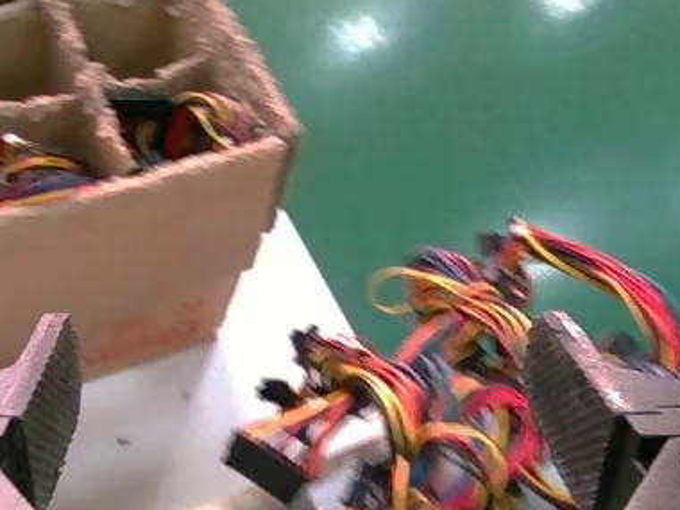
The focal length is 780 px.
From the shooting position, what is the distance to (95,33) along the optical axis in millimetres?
552

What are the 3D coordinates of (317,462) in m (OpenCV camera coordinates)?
(-0.012, 0.108, 0.400)

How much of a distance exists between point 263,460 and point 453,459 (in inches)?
4.41

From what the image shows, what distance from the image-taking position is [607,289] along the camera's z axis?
472 mm

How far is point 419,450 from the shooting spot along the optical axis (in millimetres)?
327

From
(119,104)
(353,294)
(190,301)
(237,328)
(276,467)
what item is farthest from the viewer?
(353,294)

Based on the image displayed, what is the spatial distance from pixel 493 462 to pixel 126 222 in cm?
25.3

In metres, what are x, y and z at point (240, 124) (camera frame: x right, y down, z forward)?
(-0.065, -0.084, 0.506)

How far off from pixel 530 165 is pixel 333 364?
1698 mm

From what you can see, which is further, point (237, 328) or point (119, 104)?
point (237, 328)

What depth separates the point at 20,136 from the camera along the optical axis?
47.4cm

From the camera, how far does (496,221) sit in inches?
75.14

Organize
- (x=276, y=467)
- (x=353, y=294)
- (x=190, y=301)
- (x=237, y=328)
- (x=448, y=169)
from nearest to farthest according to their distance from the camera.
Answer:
(x=276, y=467) → (x=190, y=301) → (x=237, y=328) → (x=353, y=294) → (x=448, y=169)

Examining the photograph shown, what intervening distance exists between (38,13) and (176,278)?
0.204 m

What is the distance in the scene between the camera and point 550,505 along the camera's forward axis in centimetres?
35.2

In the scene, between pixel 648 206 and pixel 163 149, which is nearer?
pixel 163 149

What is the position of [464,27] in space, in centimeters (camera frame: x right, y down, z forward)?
(33.7, -63.0, 227.4)

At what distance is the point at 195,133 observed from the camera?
0.531 meters

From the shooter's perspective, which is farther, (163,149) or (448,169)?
(448,169)

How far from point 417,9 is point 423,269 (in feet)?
6.230

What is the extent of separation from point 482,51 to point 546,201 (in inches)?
20.14

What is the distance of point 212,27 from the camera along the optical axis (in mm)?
533

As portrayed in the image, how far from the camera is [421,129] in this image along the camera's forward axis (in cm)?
201.1
